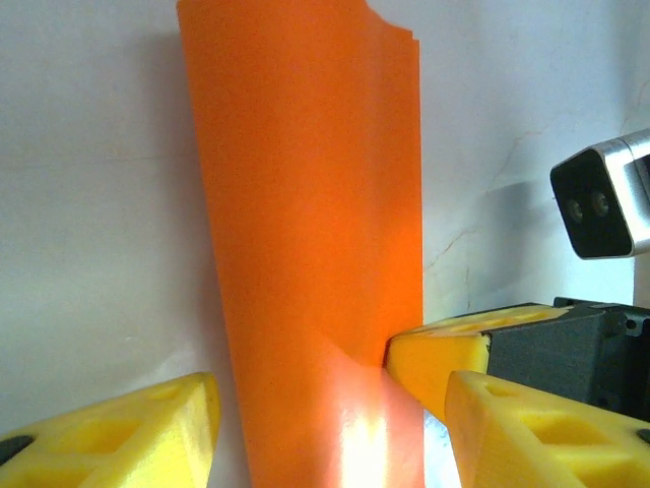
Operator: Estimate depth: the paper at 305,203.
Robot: around 111 millimetres
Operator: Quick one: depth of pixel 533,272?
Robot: around 214 millimetres
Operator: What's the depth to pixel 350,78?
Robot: around 113 millimetres
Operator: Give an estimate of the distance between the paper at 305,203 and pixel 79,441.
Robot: around 73 millimetres
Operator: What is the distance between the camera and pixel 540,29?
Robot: around 175 millimetres
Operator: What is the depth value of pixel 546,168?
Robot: around 201 millimetres
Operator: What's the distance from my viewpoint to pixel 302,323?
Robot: around 119 millimetres
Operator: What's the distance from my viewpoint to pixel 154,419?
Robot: around 70 millimetres
